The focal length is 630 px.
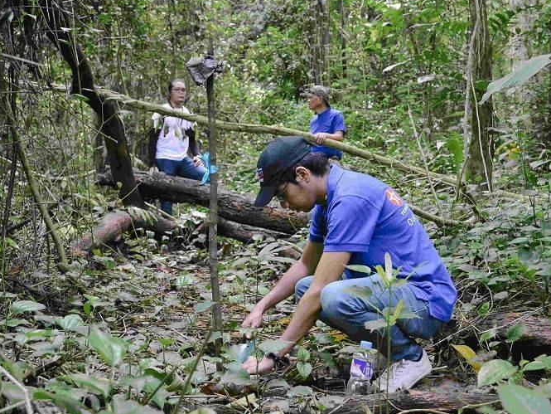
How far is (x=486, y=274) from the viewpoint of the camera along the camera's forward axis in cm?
355

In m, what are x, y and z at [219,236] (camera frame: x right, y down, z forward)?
(-0.60, 0.32, 6.83)

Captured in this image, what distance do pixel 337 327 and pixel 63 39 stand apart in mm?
2826

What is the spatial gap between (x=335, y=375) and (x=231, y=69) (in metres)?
9.24

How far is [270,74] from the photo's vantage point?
15.0 metres

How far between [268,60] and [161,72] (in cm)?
599

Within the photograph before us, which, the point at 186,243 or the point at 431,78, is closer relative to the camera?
the point at 431,78

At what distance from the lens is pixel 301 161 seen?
3085 mm

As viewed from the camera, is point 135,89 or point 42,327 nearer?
point 42,327

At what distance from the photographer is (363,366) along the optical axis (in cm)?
277

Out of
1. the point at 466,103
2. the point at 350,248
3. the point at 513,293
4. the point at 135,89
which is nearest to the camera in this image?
the point at 350,248

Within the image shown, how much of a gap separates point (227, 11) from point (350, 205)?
11.8 metres

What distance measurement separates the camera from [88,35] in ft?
16.2

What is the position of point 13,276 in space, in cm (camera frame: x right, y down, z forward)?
(-155, 41, 369)

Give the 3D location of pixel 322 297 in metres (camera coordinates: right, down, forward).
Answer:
(0.22, 0.42, 2.90)

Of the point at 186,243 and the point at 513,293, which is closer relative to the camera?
the point at 513,293

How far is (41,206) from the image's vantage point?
398 centimetres

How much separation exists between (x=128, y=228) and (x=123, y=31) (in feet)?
9.44

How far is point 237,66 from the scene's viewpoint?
1265 cm

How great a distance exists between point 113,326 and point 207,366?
1.03 metres

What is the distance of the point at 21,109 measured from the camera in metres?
3.98

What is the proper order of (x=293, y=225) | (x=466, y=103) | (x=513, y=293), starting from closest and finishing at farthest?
(x=513, y=293), (x=466, y=103), (x=293, y=225)

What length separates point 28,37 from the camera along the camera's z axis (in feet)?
13.5
